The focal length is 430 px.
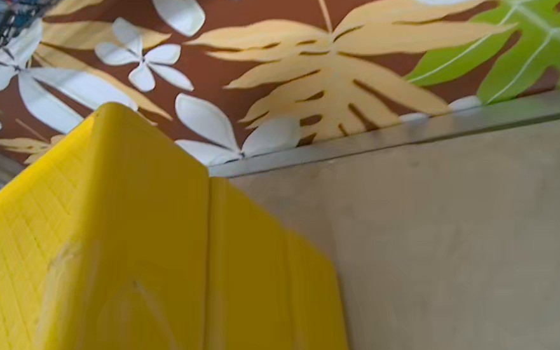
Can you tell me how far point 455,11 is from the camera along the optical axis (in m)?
0.302

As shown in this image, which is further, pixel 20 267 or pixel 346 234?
pixel 346 234

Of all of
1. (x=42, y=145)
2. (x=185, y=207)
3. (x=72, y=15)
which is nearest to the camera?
(x=185, y=207)

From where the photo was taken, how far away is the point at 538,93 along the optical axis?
34.4cm

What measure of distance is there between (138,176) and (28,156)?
617 millimetres

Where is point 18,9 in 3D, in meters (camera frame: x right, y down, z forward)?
(-0.105, -0.062, 0.169)

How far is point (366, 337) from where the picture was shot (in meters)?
0.317

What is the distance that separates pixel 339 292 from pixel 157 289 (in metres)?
0.195

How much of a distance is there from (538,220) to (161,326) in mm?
246

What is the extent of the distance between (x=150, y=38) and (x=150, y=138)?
209mm

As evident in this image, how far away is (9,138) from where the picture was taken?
65.9cm

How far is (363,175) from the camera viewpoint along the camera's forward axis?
39.0cm

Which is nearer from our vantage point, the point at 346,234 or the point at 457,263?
the point at 457,263

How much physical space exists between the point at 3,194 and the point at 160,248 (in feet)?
0.392

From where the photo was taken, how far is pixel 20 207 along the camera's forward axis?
0.715 feet

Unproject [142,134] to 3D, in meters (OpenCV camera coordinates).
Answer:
(-0.070, -0.019, 0.214)

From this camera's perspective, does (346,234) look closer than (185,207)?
No

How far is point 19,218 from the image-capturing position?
211mm

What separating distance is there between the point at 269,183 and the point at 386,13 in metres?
0.208

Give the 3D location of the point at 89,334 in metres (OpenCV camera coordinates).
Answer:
(-0.068, 0.053, 0.151)

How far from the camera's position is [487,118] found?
353 millimetres

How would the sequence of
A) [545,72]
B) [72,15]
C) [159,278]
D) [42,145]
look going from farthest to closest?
[42,145], [72,15], [545,72], [159,278]

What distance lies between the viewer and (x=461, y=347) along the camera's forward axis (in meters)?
0.277
